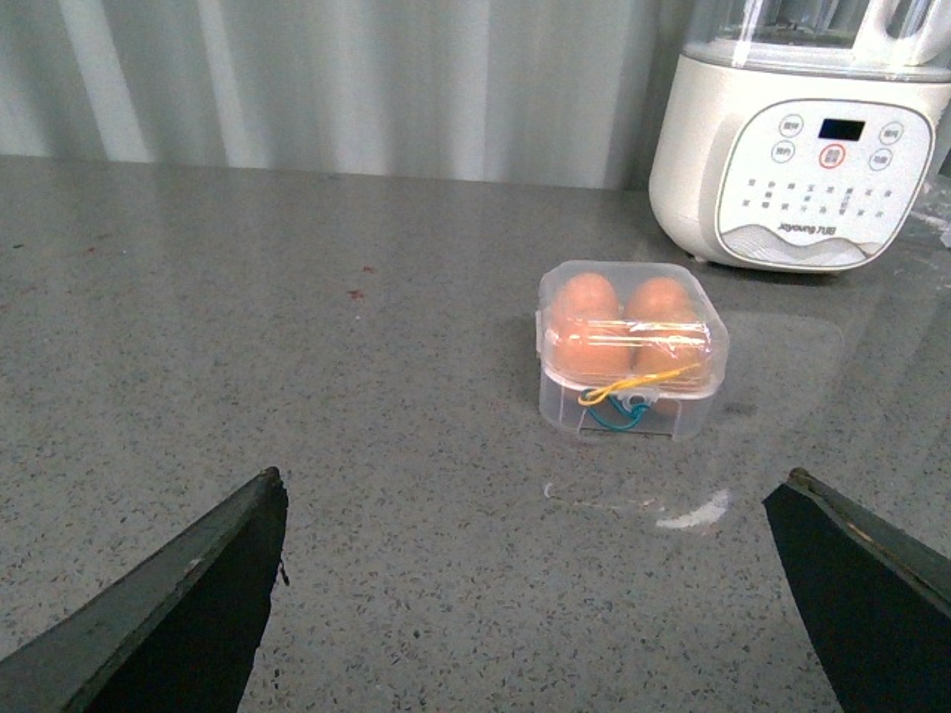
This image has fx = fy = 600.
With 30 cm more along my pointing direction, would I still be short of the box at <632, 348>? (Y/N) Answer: N.
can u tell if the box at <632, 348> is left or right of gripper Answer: I'd say right.
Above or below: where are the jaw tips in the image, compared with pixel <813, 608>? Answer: The jaw tips appear above pixel <813, 608> in the image.
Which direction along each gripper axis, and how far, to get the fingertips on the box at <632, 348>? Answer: It's 7.4 cm to the right, 7.8 cm down and 19.5 cm forward.
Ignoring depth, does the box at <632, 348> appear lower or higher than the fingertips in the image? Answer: In the image, the box at <632, 348> appears higher than the fingertips.
